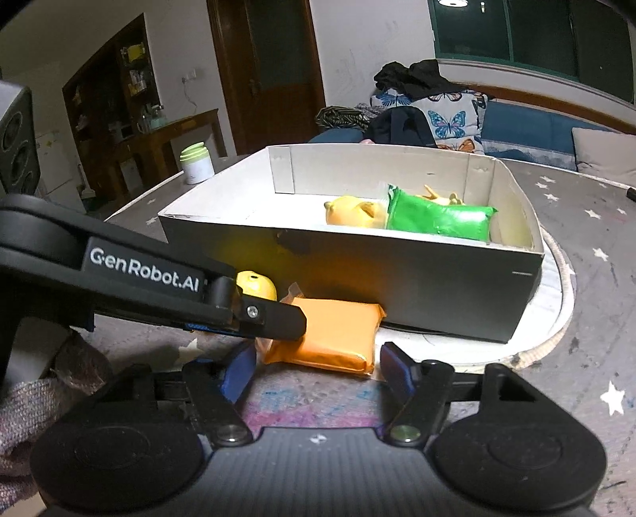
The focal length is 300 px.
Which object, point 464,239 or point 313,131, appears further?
point 313,131

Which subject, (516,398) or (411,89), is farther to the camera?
(411,89)

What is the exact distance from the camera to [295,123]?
2.200 meters

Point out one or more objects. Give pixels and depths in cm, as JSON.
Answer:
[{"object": "green packet", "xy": [437, 219], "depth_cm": 16.5}, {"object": "open box", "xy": [398, 278], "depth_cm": 16.7}, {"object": "orange packet", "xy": [330, 334], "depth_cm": 16.2}, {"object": "yellow duck toy", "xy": [354, 213], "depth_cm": 21.8}, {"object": "green lid", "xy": [193, 152], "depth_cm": 52.4}]

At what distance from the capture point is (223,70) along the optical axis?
1.892m

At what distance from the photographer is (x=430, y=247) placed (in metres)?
0.146

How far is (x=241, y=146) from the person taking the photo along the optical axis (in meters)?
2.323

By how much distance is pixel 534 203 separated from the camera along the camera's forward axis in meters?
0.307

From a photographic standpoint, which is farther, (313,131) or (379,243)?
(313,131)

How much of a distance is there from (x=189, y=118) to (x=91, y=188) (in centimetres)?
280.0

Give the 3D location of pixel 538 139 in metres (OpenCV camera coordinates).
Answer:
(1.354, -0.833, 1.293)

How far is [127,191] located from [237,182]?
4.066 meters

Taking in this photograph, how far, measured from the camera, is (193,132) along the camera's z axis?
2.300 metres

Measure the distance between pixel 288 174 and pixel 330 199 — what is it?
0.213 ft

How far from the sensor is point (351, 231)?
160 millimetres

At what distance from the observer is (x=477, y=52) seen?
1649 mm

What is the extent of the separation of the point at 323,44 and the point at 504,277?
2145 millimetres

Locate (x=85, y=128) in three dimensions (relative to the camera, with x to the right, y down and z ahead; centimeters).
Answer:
(-334.2, -211.3, 285.8)
